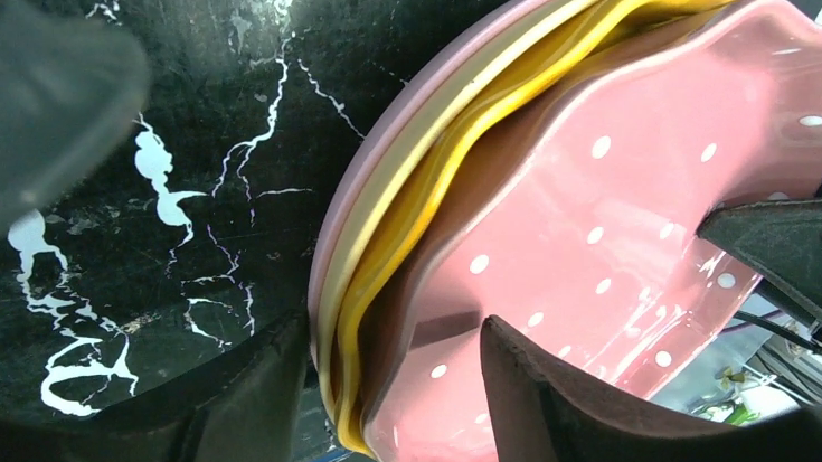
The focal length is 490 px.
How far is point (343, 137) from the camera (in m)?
0.14
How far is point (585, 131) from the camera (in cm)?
12.3
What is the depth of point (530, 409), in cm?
9.4
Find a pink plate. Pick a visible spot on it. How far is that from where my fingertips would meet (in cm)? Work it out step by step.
Where the fingertips would meet: pixel (392, 324), depth ≈ 14.9 cm
Pink plate: pixel (700, 126), depth ≈ 14.5 cm
Ahead = object depth − fingertip depth = 14.5 − 14.9 = -0.4 cm
Right of the fingertips ≈ 9.3 cm
Down from the fingertips ≈ -6.0 cm
Straight-line distance = √(ahead² + right² + down²) = √((-0.4)² + 9.3² + (-6.0)²) = 11.1 cm
